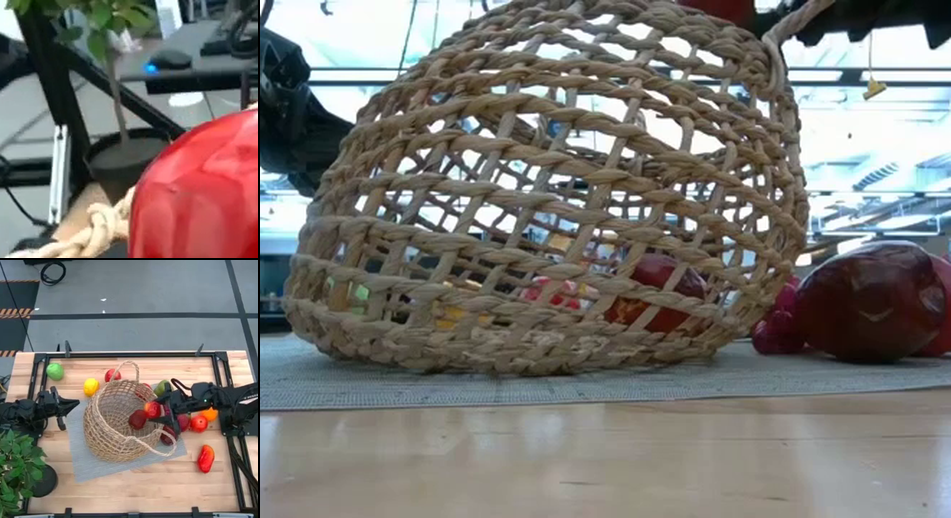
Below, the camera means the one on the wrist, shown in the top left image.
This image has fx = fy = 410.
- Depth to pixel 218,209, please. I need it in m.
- 0.067 metres
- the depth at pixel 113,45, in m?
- 0.509 metres
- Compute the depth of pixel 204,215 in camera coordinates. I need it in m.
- 0.068 metres
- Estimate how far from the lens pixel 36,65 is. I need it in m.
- 0.642 metres
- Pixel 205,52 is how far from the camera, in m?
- 1.026 metres
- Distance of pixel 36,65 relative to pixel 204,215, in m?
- 0.599 metres
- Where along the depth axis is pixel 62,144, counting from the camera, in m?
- 0.672 metres
